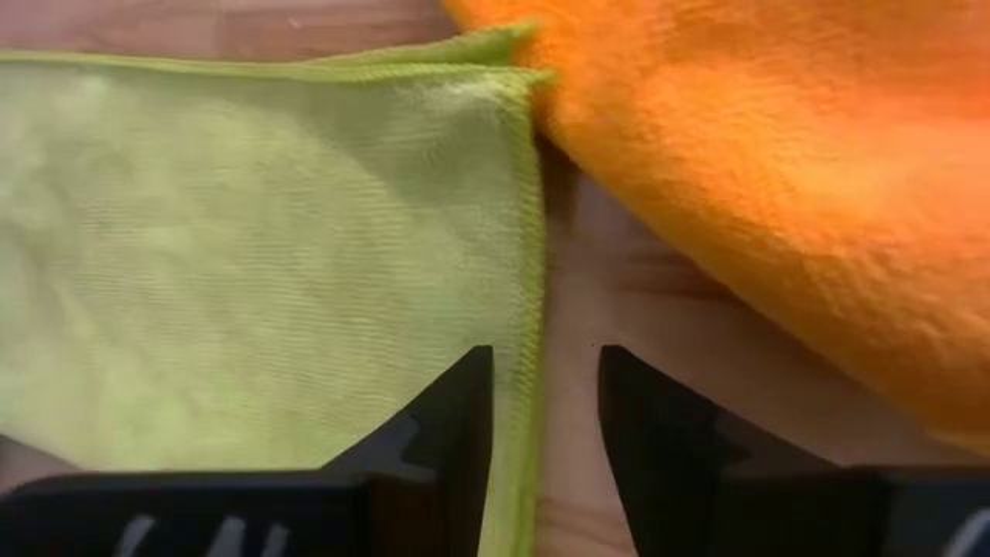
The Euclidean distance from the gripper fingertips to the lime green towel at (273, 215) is 83 mm.
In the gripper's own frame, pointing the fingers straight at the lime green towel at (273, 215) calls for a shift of 71 mm to the left and 25 mm up.
